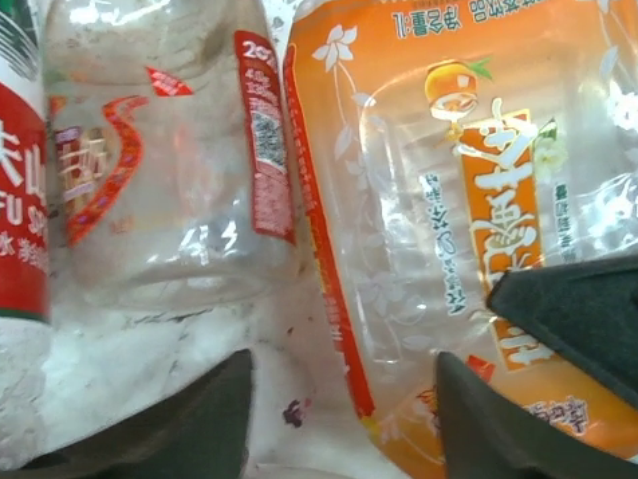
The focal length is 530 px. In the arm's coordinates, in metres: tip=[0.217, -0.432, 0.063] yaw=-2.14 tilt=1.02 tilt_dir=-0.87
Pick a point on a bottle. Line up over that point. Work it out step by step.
Bottle: at (165, 77)
Where the gripper would land: (337, 363)
Gap right in the image: about -0.050 m
Gap up in the image: about 0.075 m
Image right, in the arm's axes = (cos(yaw), sin(yaw)) = (cos(-2.14), sin(-2.14)) = (-0.539, -0.842)
Image up, in the arm's axes = (-sin(yaw), cos(yaw)) = (0.842, -0.539)
Move = gap right * image right + gap up * image up = -0.050 * (-0.539, -0.842) + 0.075 * (0.842, -0.539) = (0.090, 0.002) m
Goal = tip + move = (0.217, -0.432) + (0.090, 0.002) = (0.307, -0.430) m
Distance to move = sqrt(0.090^2 + 0.002^2) = 0.090 m
Lined up to begin with (within 0.02 m)? 0.090 >= 0.02, so no
